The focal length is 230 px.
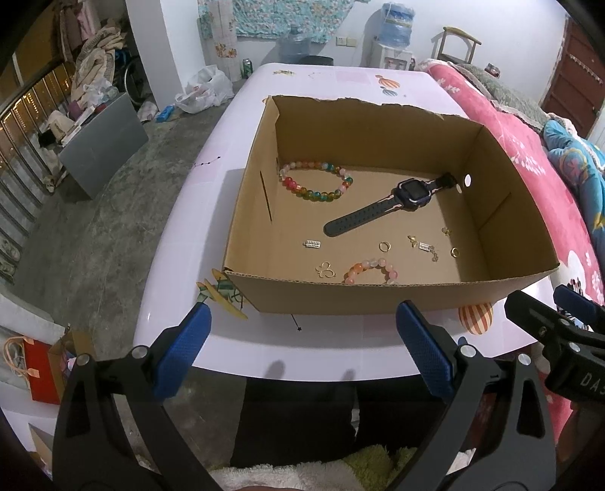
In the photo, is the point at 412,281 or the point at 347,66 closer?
the point at 412,281

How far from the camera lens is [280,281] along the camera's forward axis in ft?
0.430

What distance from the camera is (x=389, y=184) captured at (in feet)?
1.000

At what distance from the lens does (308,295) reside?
0.154m

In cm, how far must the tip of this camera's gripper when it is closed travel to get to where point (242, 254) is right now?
5.5

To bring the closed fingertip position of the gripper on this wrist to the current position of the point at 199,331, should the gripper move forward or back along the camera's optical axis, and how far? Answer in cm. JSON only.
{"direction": "back", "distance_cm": 3.9}

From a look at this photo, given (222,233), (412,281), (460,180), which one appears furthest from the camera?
(460,180)

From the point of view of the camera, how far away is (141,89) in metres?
1.262

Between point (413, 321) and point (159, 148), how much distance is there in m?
1.488

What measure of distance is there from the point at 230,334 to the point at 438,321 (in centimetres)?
22.4

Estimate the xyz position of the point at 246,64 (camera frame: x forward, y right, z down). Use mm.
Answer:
(1457, -474, -1445)

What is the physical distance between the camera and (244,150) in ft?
1.142

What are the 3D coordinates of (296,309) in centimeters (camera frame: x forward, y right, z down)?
(19.7, -0.7, 6.1)

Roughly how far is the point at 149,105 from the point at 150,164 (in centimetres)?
76.2

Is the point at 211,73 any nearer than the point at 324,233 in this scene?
No

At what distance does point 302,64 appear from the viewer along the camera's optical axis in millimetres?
1314

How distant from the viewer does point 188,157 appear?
1.051m

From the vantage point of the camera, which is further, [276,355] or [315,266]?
[315,266]

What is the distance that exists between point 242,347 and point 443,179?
0.358 meters

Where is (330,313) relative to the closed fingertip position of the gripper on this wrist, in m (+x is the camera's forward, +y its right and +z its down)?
(0.083, 0.025, 0.036)

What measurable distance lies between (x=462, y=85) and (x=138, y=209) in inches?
54.51

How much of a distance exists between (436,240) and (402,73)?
0.610 m

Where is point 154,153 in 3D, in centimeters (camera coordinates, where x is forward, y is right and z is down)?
(109.1, -88.8, -51.4)

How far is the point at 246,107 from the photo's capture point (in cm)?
42.4

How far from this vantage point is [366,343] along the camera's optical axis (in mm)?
210

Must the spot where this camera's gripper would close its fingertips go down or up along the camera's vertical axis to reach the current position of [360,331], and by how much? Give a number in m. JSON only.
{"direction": "down", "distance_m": 0.058}

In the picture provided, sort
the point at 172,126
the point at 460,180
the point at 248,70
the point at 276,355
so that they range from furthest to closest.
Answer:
the point at 248,70 > the point at 172,126 > the point at 460,180 > the point at 276,355
